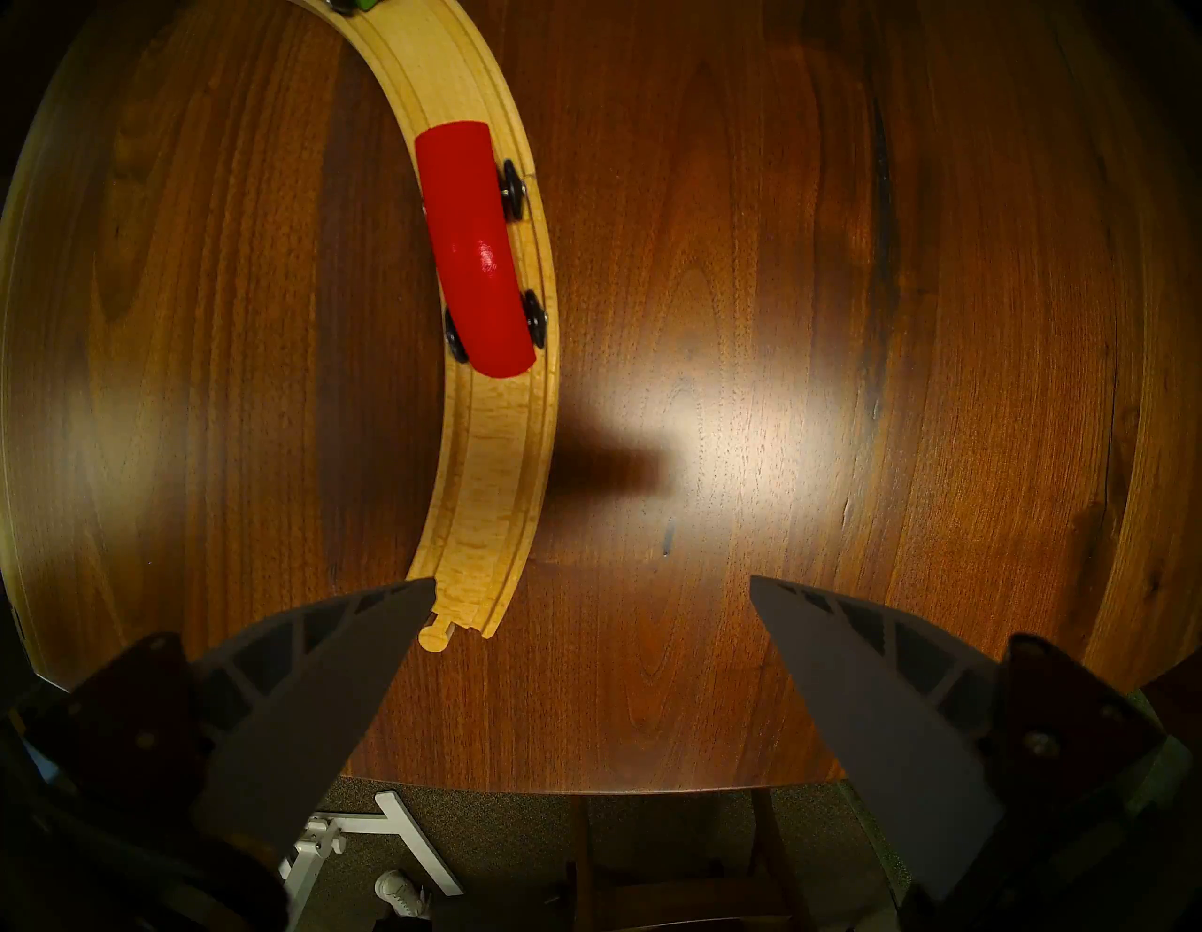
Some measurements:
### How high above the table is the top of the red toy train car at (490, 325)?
The top of the red toy train car at (490, 325) is 4.7cm above the table.

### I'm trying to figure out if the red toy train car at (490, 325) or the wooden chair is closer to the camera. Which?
Between the wooden chair and the red toy train car at (490, 325), the nearer to the camera turns out to be the red toy train car.

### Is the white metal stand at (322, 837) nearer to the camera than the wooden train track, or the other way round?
Between the white metal stand at (322, 837) and the wooden train track, the nearer to the camera turns out to be the wooden train track.

